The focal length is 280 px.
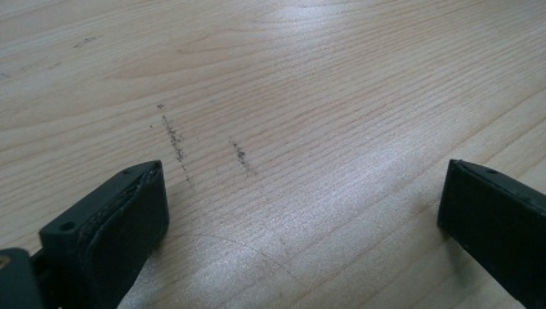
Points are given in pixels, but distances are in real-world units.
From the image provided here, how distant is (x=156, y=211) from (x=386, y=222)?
0.073 meters

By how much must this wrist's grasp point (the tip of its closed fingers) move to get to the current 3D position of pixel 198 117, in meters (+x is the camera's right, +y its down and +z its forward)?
(-0.040, -0.021, 0.001)

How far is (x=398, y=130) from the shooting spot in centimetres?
11.0

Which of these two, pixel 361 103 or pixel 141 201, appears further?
pixel 361 103

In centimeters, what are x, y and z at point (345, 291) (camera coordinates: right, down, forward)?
(2.3, 4.2, 8.5)

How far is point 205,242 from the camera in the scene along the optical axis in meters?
0.091

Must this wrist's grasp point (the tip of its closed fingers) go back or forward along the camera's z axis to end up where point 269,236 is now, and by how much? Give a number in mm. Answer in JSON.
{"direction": "back", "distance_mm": 20}

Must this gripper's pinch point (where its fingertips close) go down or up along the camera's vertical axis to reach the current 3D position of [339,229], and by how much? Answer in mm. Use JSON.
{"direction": "down", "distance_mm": 19}

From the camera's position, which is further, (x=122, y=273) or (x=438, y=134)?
(x=438, y=134)

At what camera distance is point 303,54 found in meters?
0.129

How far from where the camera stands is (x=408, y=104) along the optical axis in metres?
0.115

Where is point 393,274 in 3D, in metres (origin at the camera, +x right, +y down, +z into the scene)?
(0.038, 0.038, 0.086)

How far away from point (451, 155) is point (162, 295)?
0.366 feet

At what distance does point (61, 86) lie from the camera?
4.78 inches

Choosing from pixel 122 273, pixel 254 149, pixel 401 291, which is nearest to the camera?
pixel 122 273

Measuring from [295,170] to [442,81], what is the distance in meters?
0.078

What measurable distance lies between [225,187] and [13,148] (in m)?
0.086

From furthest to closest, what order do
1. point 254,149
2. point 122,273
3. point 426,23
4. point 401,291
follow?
point 426,23
point 254,149
point 401,291
point 122,273

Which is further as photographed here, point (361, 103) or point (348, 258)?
point (361, 103)

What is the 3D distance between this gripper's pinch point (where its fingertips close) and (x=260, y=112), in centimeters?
2.8

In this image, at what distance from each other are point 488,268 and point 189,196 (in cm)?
9.0

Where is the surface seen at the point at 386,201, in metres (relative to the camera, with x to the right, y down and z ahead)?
(0.040, 0.017, 0.097)

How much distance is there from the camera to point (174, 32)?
136 mm

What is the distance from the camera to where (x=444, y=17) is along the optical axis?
139 mm

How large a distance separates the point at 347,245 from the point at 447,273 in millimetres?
32

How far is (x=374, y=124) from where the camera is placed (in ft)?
0.365

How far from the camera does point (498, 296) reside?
0.274ft
